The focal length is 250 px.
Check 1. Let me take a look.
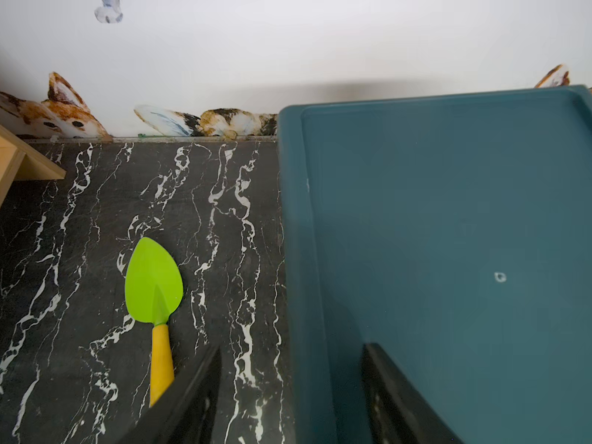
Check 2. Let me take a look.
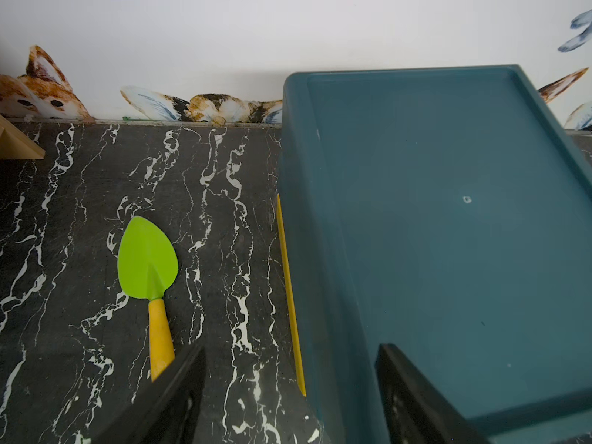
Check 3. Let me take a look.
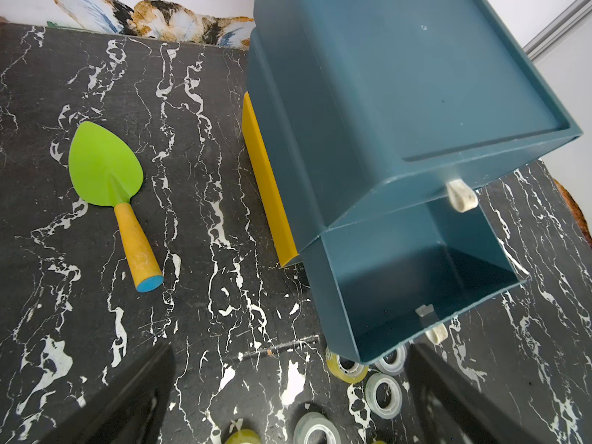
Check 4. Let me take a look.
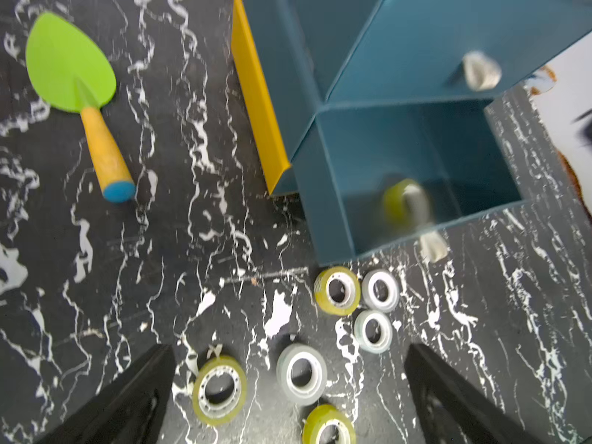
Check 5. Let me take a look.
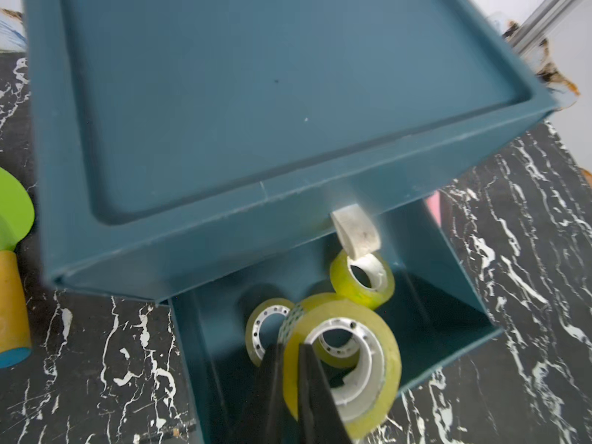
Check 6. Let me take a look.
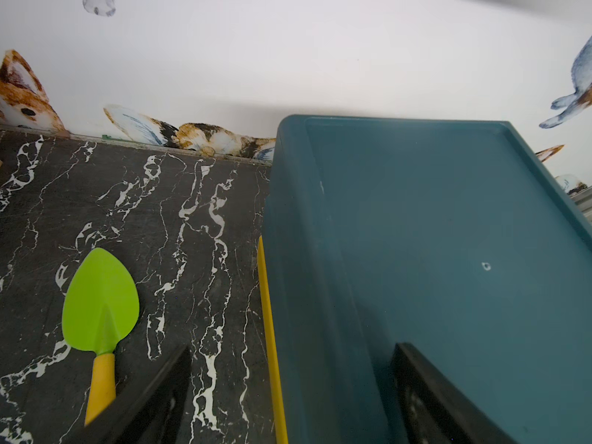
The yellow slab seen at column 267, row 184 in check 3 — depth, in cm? 28.4 centimeters
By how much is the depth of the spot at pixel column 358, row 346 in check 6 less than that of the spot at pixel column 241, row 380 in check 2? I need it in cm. 19.9 centimeters
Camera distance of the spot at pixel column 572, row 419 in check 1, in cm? 9.0 centimeters
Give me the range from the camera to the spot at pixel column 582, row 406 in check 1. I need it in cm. 9.2 centimeters
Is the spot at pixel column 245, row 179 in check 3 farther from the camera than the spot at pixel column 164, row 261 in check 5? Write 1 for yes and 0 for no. 1
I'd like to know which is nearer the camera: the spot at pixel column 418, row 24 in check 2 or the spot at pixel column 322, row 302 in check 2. The spot at pixel column 322, row 302 in check 2
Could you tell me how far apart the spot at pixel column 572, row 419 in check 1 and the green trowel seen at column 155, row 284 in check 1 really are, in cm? 36.0 centimeters
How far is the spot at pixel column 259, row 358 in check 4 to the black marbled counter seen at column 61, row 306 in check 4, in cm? 17.6 centimeters
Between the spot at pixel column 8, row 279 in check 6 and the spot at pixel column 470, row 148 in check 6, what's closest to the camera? The spot at pixel column 470, row 148 in check 6
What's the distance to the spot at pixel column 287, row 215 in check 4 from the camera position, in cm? 29.3 centimeters
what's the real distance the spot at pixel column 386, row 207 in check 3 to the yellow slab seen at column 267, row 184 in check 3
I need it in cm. 14.7 centimeters
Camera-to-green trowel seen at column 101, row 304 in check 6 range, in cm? 26.8 centimeters
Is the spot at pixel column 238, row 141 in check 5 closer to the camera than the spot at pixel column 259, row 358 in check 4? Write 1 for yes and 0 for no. 1
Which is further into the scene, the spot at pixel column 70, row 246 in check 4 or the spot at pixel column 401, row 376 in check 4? The spot at pixel column 401, row 376 in check 4
